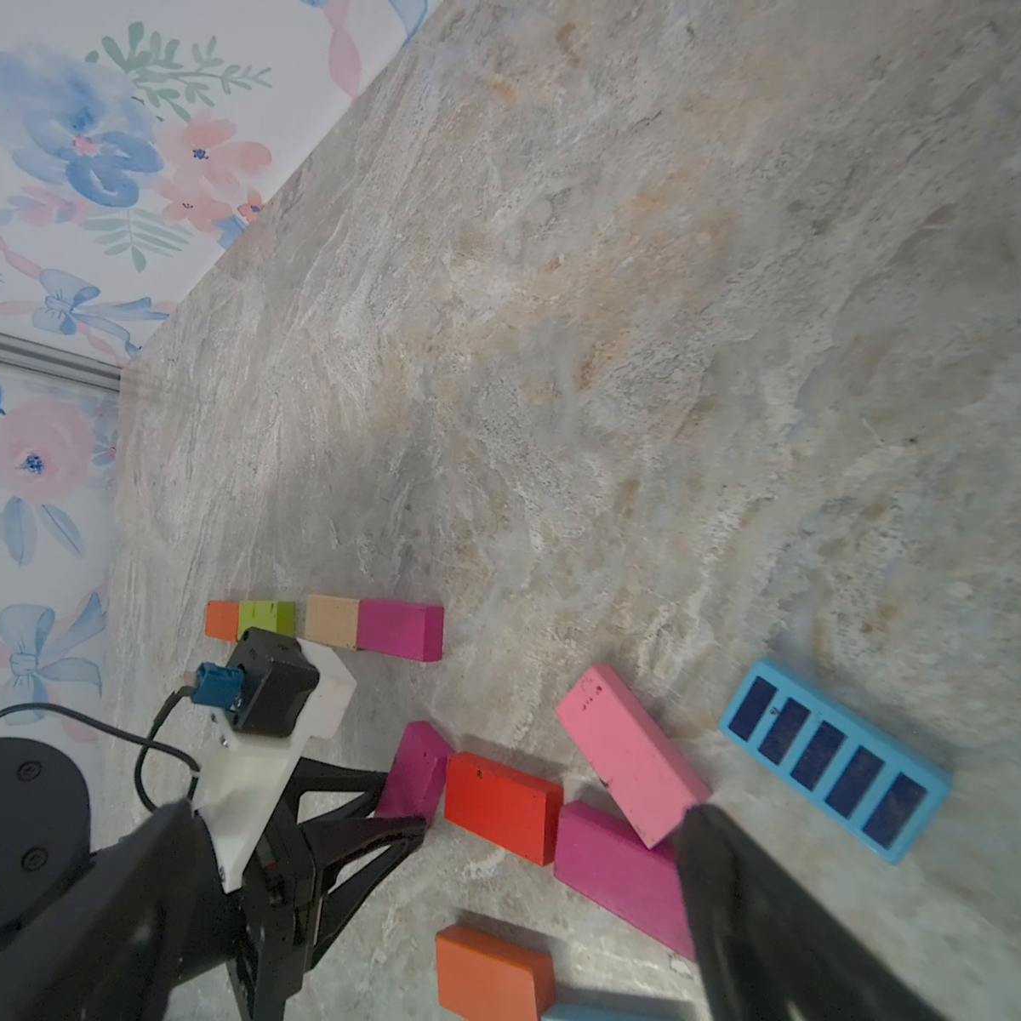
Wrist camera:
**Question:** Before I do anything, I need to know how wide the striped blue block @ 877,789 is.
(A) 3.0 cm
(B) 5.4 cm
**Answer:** (A) 3.0 cm

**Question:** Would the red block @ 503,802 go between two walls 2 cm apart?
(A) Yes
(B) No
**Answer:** (B) No

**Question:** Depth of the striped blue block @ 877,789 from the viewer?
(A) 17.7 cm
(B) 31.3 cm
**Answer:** (A) 17.7 cm

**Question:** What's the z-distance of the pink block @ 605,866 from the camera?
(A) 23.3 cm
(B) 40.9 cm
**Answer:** (A) 23.3 cm

